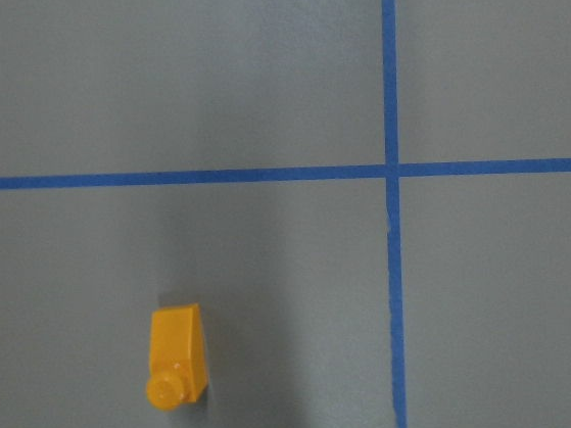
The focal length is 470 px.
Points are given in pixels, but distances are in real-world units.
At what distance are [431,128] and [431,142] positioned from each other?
0.43 inches

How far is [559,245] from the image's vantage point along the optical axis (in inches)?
14.01

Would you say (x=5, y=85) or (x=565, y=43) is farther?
(x=5, y=85)

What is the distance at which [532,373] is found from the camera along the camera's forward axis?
359 mm

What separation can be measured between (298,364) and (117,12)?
31.3 centimetres

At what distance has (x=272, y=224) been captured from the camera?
36.9 centimetres

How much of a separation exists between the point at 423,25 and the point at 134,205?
26.5cm

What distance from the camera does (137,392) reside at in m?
0.379

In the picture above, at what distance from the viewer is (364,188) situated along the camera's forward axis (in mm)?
364

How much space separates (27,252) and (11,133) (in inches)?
3.87

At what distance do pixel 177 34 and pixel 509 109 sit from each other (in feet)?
0.861

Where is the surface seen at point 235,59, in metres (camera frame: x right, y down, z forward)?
(-0.039, -0.121, 0.368)

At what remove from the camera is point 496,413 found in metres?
0.361

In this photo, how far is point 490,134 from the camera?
1.170 ft

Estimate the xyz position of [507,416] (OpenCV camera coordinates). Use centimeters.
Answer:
(16.7, 15.2, 36.1)

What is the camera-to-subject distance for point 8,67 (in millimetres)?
379

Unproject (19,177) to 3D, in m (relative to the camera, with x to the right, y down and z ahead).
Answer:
(-0.216, -0.030, 0.380)

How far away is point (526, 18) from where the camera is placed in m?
0.353

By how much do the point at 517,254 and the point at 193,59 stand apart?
290 mm
